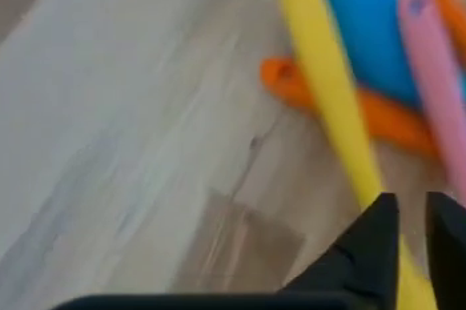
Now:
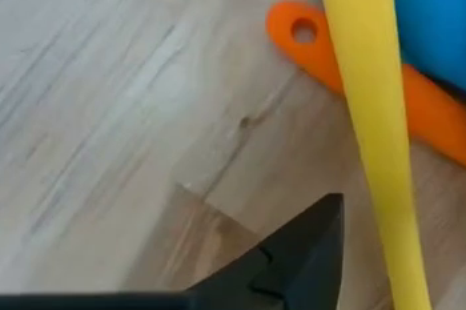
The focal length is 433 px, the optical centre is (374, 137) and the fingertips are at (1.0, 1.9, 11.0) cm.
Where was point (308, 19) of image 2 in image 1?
[287, 66]
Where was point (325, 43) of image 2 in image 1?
[301, 81]
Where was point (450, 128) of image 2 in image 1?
[396, 126]
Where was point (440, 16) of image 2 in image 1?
[377, 50]
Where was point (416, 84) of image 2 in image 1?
[368, 99]
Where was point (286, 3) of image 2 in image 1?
[272, 58]
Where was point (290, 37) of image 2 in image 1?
[277, 80]
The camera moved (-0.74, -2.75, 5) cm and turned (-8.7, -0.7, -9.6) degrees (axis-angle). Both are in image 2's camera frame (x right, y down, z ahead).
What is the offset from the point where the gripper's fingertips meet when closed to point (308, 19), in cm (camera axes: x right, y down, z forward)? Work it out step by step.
Same point in image 1: (287, 66)
Lens distortion: small
Corrected for the turn = (287, 66) rotated by (8.7, 0.7, 9.6) degrees = (308, -17)
Disparity in y = -17 − 19 = -36 px
Pixels from centre = -17 − 137 = -154 px
Depth = (focal length × move down − pixels from centre × move ahead) / disparity = (433 × (-2.75) − (-154) × 5) / (-36) = (-1190.75 − (-770)) / (-36) = -420.75 / (-36) = 11.7 cm
Right of the camera = (x − centre x) × depth / focal length = (308 − 374) × 11.7 / 433 = -1.8 cm
Down from the camera = (y − centre y) × depth / focal length = (19 − 137) × 11.7 / 433 = -3.2 cm
Offset = (right, down, depth) − fingertips = (-1.8, -3.2, 11.7) − (1.0, 1.9, 11.0) = (-2.8, -5.1, 0.7) cm
If I closed now, would that point be between the fingertips? no
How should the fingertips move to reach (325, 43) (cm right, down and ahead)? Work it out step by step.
Same point in image 1: (301, 81)
Lens distortion: small
Corrected for the turn = (301, 81) rotated by (8.7, 0.7, 9.6) degrees = (320, 1)
Disparity in y = 1 − 43 = -42 px
Pixels from centre = 1 − 137 = -136 px
Depth = (focal length × move down − pixels from centre × move ahead) / disparity = (433 × (-2.75) − (-136) × 5) / (-42) = (-1190.75 − (-680)) / (-42) = -510.75 / (-42) = 12.2 cm
Right of the camera = (x − centre x) × depth / focal length = (325 − 374) × 12.2 / 433 = -1.4 cm
Down from the camera = (y − centre y) × depth / focal length = (43 − 137) × 12.2 / 433 = -2.6 cm
Offset = (right, down, depth) − fingertips = (-1.4, -2.6, 12.2) − (1.0, 1.9, 11.0) = (-2.4, -4.5, 1.2) cm
If I closed now, would that point be between the fingertips? no
